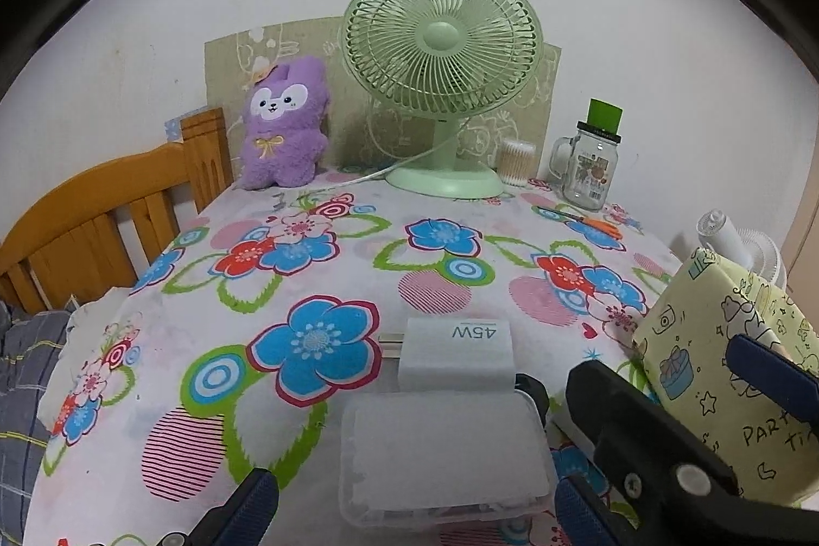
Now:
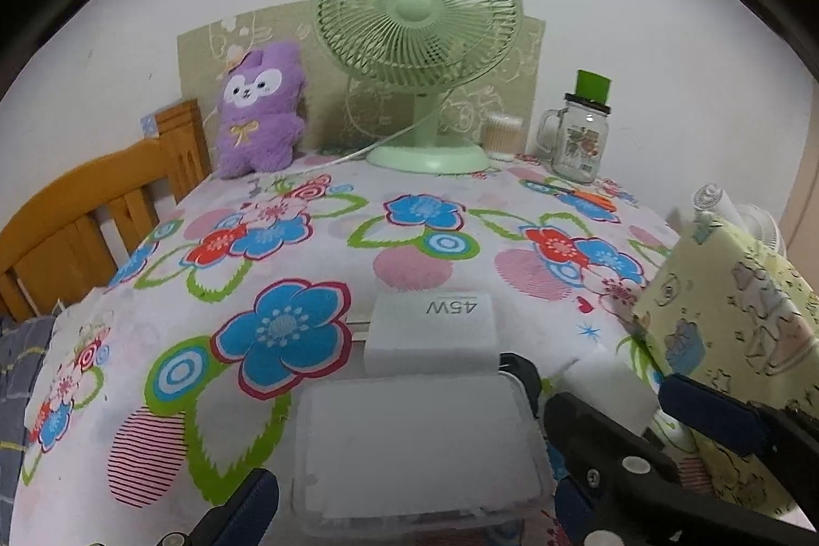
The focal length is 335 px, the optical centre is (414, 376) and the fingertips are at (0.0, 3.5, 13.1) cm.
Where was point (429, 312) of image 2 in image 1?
[454, 336]
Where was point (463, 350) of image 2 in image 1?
[485, 370]
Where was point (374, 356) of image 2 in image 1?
[407, 373]
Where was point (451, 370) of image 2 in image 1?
[473, 387]
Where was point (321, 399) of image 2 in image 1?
[363, 410]
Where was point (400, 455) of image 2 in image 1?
[432, 458]
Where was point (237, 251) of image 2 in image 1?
[266, 264]
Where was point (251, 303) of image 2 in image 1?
[284, 316]
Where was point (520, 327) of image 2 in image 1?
[531, 351]
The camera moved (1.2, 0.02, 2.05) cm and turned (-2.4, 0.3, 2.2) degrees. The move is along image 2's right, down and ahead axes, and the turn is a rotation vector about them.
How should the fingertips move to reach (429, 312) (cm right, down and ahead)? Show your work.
Same point in image 1: (454, 336)
Lens distortion: small
With the camera's turn undone = (454, 336) rotated by (2.4, -0.3, -2.2) degrees = (451, 320)
Disparity in x = 451 - 429 = 22 px
Pixels from centre = 451 - 414 = 37 px
Depth = (focal length * move right - pixels from centre * move ahead) / disparity = (335 * 1.2 - 37 * 2.05) / 22 = (402 - 75.85) / 22 = 326.15 / 22 = 14.8 cm
Right of the camera = (x - centre x) * depth / focal length = (429 - 414) * 14.8 / 335 = 0.7 cm
Down from the camera = (y - centre y) * depth / focal length = (312 - 376) * 14.8 / 335 = -2.8 cm
Offset = (right, down, depth) - fingertips = (0.7, -2.8, 14.8) - (0.0, 3.5, 13.1) = (0.7, -6.3, 1.7) cm
Would the fingertips close on that exact spot? no
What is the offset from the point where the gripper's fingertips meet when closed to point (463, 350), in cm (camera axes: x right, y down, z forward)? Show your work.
Same point in image 1: (485, 370)
Lens distortion: small
With the camera's turn undone = (485, 370) rotated by (2.4, -0.3, -2.2) degrees = (483, 353)
Disparity in x = 483 - 463 = 20 px
Pixels from centre = 483 - 414 = 69 px
Depth = (focal length * move right - pixels from centre * move ahead) / disparity = (335 * 1.2 - 69 * 2.05) / 20 = (402 - 141.45) / 20 = 260.55 / 20 = 13.0 cm
Right of the camera = (x - centre x) * depth / focal length = (463 - 414) * 13.0 / 335 = 1.9 cm
Down from the camera = (y - centre y) * depth / focal length = (350 - 376) * 13.0 / 335 = -1.0 cm
Offset = (right, down, depth) - fingertips = (1.9, -1.0, 13.0) - (0.0, 3.5, 13.1) = (1.9, -4.5, -0.1) cm
Would the fingertips close on that exact spot? no
